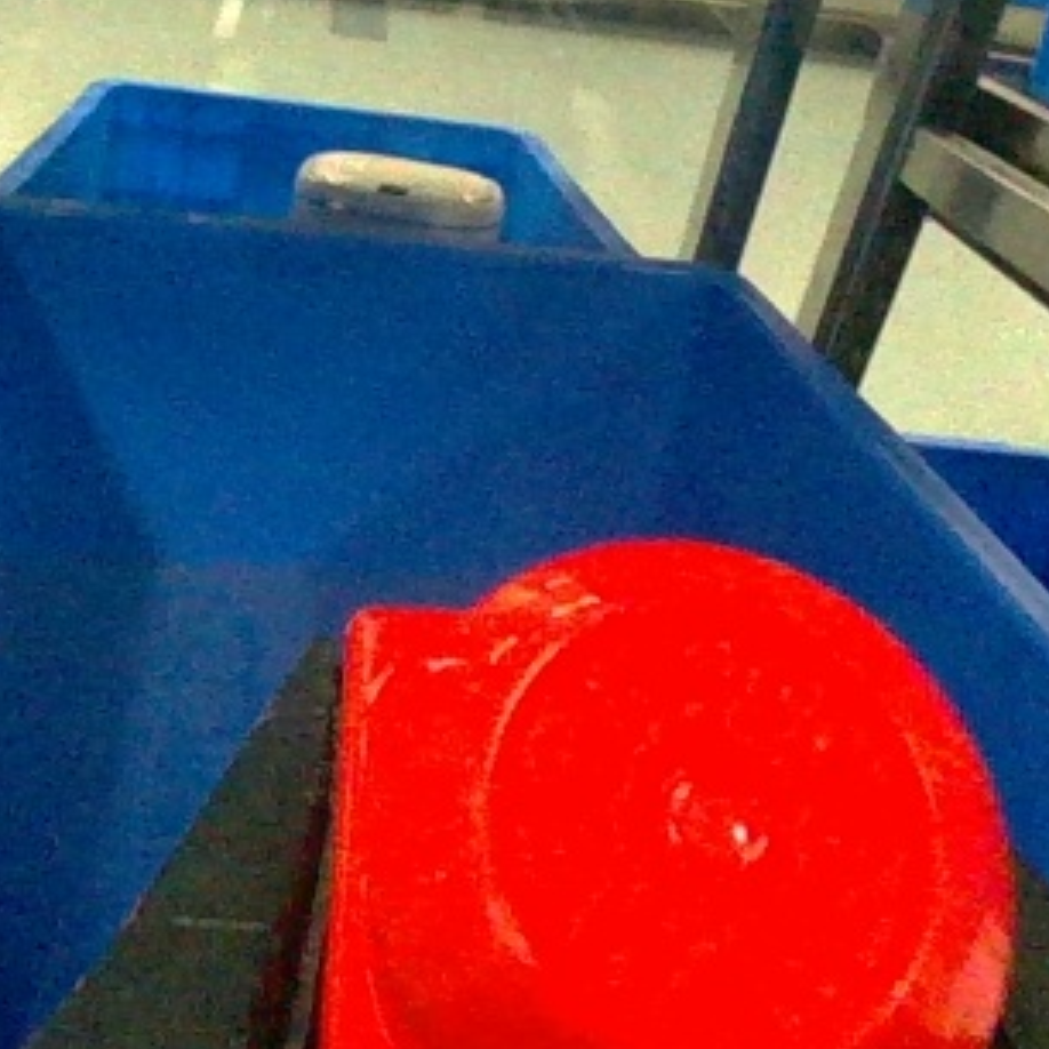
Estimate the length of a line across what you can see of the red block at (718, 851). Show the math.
Physical span ≈ 3.3 cm
Endpoints: (330, 851), (1009, 851)
Span in the image = 1009 − 330 = 679 px
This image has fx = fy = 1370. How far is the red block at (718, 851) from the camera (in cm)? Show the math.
Depth = focal length × physical span / span in the image = 1370 × 3.3 / 679 = 6.7 cm
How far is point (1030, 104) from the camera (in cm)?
93.2
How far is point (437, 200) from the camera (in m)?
0.862
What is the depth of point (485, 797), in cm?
6.6
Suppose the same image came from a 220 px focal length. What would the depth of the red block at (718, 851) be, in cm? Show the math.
Depth = focal length × physical span / span in the image = 220 × 3.3 / 679 = 1.1 cm
